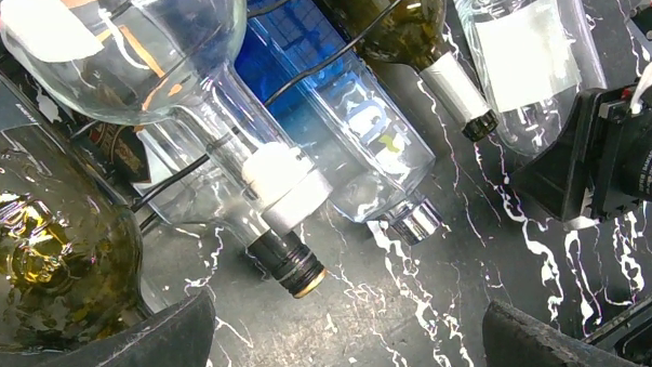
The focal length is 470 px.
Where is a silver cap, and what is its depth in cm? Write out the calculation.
Pixel: (415, 221)
Opposite edges: (396, 233), (433, 208)
Span in the image = sqrt((433 - 396)^2 + (233 - 208)^2) = 45 px
Physical span: about 3.2 cm
Depth = focal length * physical span / span in the image = 470 * 3.2 / 45 = 33.4 cm
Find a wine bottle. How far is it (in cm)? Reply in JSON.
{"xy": [125, 49], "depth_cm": 16.5}
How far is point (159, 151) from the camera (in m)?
0.253
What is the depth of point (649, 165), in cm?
31.5
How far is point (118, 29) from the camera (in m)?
0.162
